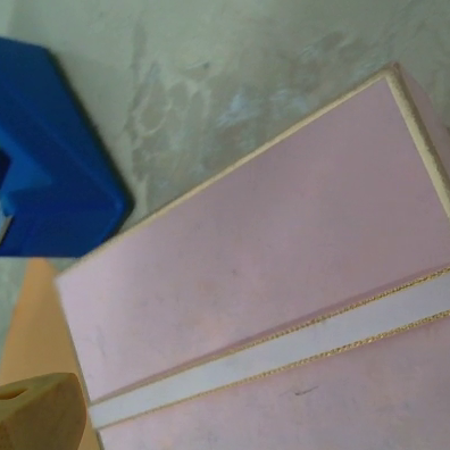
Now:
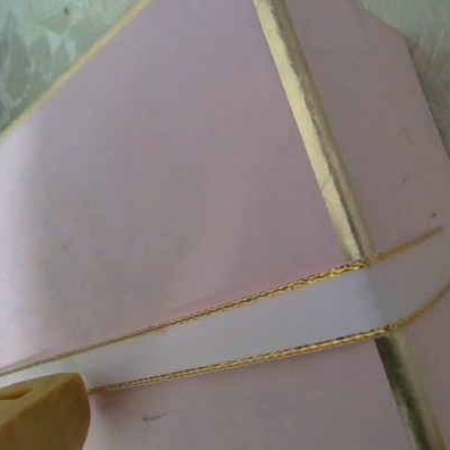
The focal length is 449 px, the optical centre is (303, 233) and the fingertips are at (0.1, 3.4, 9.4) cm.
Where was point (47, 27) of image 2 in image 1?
[187, 77]
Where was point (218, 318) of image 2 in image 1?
[373, 305]
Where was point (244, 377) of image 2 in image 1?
[390, 346]
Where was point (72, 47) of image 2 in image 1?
[207, 93]
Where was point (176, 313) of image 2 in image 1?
[334, 307]
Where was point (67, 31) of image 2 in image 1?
[205, 81]
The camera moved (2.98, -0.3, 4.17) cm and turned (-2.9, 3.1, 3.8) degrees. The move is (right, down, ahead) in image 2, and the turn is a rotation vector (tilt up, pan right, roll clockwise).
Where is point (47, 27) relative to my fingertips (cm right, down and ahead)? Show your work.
In image 1: (187, 77)
Lens distortion: small
Corrected for the turn = (187, 77) rotated by (2.9, -3.1, -3.8) degrees = (147, 57)
Parallax in x = 147 − 47 = 100 px
Pixels from centre = 147 − 303 = -156 px
Depth = (focal length × move right − pixels from centre × move ahead) ÷ parallax = (449 × 2.98 − (-156) × 4.17) ÷ 100 = (1338.02 − (-650.52)) ÷ 100 = 1988.54 ÷ 100 = 19.9 cm
Right of the camera ≈ -11.5 cm
Down from the camera ≈ -9.2 cm
From the fingertips = (right, down, depth) − fingertips = (-11.5, -9.2, 19.9) − (0.1, 3.4, 9.4) = (-11.6, -12.6, 10.5) cm
Between the fingers? no
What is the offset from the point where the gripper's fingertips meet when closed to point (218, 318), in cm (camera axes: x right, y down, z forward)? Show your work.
In image 1: (373, 305)
Lens distortion: small
Corrected for the turn = (373, 305) rotated by (2.9, -3.1, -3.8) degrees = (352, 278)
Parallax in x = 352 − 218 = 134 px
Pixels from centre = 352 − 303 = 49 px
Depth = (focal length × move right − pixels from centre × move ahead) ÷ parallax = (449 × 2.98 − 49 × 4.17) ÷ 134 = (1338.02 − 204.33) ÷ 134 = 1133.69 ÷ 134 = 8.5 cm
Right of the camera = (x − centre x) × depth ÷ focal length = (218 − 303) × 8.5 ÷ 449 = -1.6 cm
Down from the camera = (y − centre y) × depth ÷ focal length = (318 − 233) × 8.5 ÷ 449 = 1.6 cm
From the fingertips = (right, down, depth) − fingertips = (-1.6, 1.6, 8.5) − (0.1, 3.4, 9.4) = (-1.7, -1.8, -0.9) cm
Between the fingers? no
